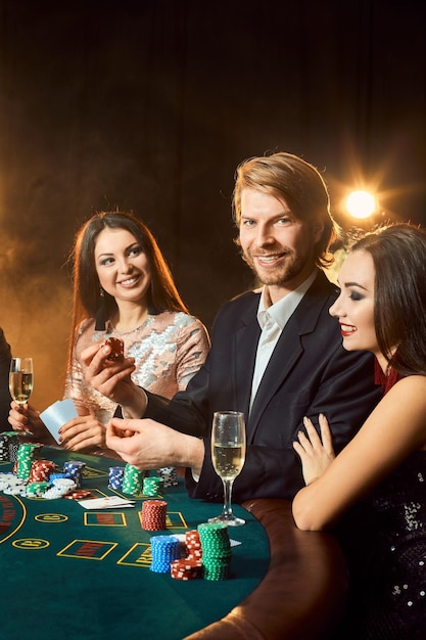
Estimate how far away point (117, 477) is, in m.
2.076
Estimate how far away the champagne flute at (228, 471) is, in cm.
172.7
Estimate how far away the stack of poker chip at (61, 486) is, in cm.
197.5
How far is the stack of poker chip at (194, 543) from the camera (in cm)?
141.9
